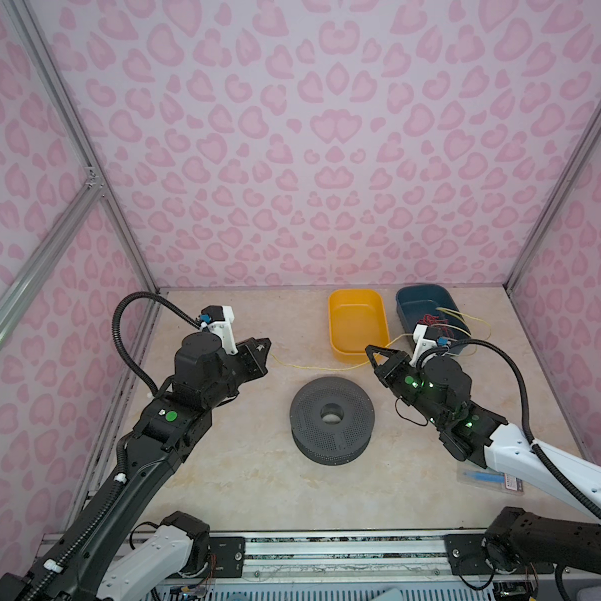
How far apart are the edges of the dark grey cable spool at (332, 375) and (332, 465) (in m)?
0.209
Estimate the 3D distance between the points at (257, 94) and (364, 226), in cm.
43.9
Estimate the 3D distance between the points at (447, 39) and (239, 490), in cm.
105.1
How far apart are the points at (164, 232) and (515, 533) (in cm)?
109.2
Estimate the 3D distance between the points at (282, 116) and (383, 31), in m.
0.265
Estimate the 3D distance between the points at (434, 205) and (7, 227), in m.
0.982
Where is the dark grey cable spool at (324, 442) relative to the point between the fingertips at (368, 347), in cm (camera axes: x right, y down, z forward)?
-8.8, 21.8, 6.4
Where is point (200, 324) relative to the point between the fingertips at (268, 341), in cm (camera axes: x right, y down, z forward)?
-9.6, -3.4, -12.1
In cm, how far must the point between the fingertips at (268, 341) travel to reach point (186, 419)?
25.8
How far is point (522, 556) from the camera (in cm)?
62.5
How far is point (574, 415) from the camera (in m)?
0.986
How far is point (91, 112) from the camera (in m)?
0.848
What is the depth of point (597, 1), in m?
0.715
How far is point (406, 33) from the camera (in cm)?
75.4
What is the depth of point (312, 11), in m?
0.733
